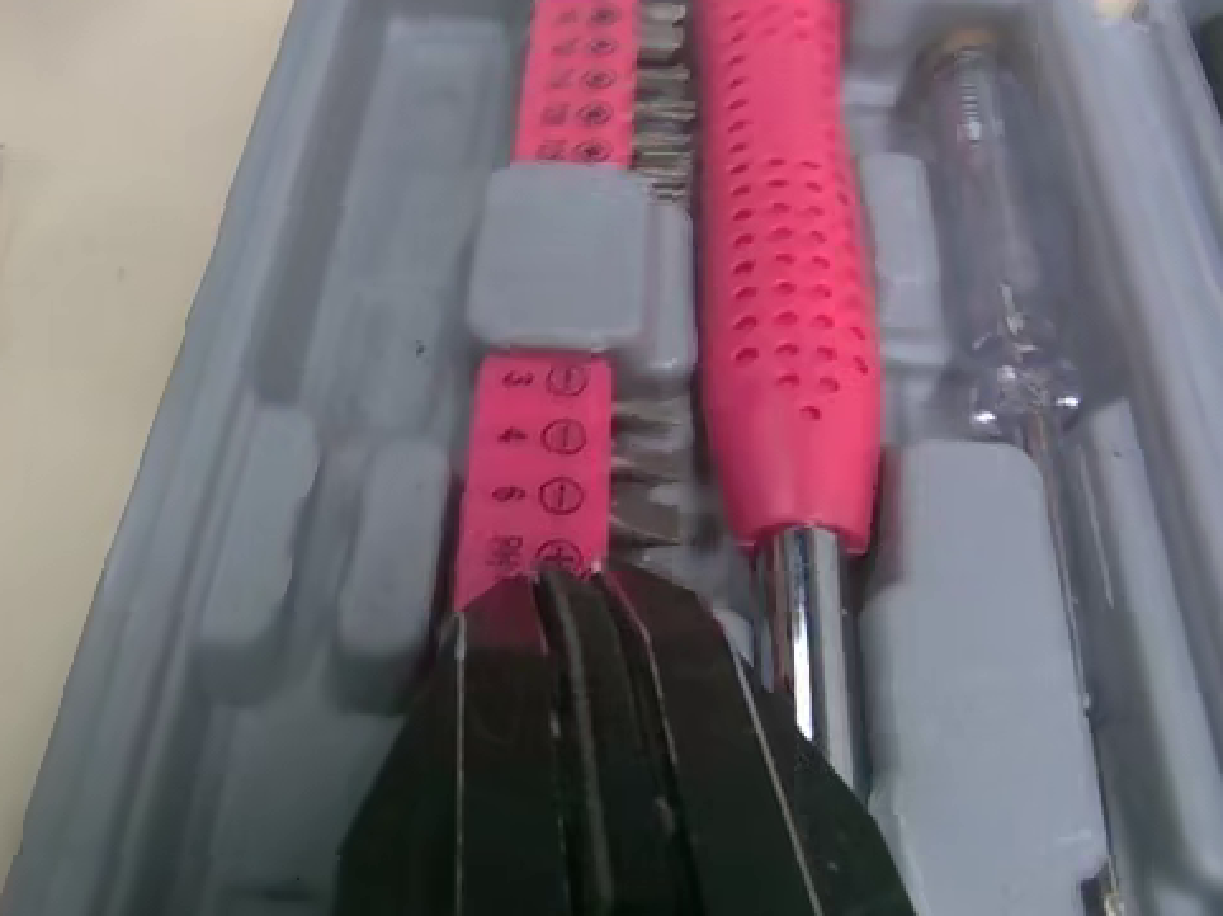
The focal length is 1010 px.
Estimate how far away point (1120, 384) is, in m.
0.123
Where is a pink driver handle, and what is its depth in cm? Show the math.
Position in the image: (780, 260)
Edge pixels: (700, 257), (869, 251)
Size in pixels = sqrt((869 - 700)^2 + (257 - 251)^2) = 169 px
Actual size ≈ 2.2 cm
Depth = focal length * actual size / size in pixels = 1010 * 2.2 / 169 = 13.1 cm
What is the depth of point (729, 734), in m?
0.066
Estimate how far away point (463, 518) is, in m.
0.110
